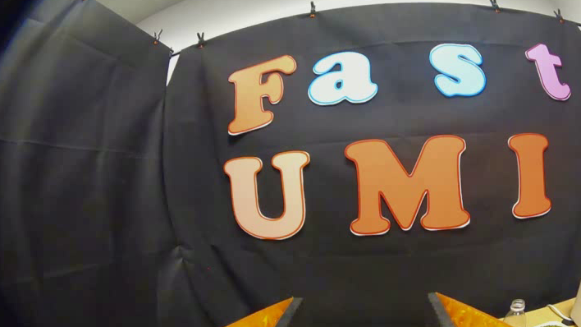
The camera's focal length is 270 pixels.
Question: Check whether the spot at (524, 117) lies at a greater depth than the spot at (160, 227). Yes or no?
Answer: No

Question: Which one is farther, camera-wise: the spot at (345, 255) or the spot at (212, 290)?
Answer: The spot at (212, 290)

Question: Is it the spot at (330, 218) or the spot at (199, 18) that's farther from the camera?
Answer: The spot at (199, 18)

